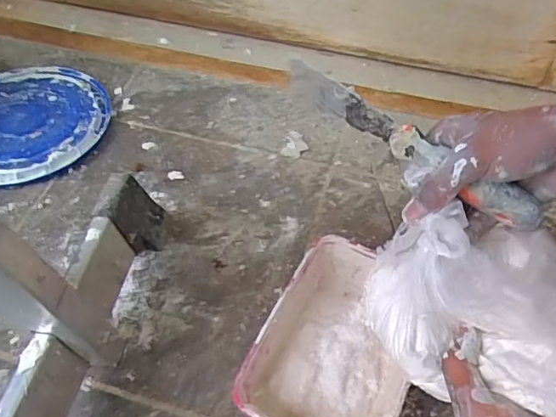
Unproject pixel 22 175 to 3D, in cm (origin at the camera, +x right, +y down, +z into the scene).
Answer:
(-28.4, -3.7, 55.9)

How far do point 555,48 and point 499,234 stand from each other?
1.133ft

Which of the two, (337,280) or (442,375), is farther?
(337,280)

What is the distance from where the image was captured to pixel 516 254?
0.34 metres

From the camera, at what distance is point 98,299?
1.377 feet

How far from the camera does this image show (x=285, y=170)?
58.4 cm

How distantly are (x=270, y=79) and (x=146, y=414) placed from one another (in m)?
0.42

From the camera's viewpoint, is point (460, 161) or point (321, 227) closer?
point (460, 161)

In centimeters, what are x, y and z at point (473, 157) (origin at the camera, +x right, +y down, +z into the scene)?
(12.4, -3.3, 31.4)

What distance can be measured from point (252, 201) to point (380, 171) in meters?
0.15

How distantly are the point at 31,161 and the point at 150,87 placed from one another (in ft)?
0.61

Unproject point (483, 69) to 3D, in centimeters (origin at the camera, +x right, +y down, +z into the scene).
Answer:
(26.1, -17.7, 61.9)

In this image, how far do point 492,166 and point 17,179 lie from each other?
1.606 ft

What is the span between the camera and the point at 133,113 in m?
0.64

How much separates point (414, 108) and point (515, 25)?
148 millimetres

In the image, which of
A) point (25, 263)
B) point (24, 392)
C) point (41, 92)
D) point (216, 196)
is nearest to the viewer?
point (25, 263)

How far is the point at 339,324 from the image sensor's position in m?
0.45

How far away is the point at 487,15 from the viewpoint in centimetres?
56.3

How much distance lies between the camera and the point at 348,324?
453mm

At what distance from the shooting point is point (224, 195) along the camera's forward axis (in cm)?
56.0

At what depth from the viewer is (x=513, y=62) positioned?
1.978 feet

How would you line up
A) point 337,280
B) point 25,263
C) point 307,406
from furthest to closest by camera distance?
point 337,280
point 307,406
point 25,263

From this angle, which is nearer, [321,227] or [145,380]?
[145,380]
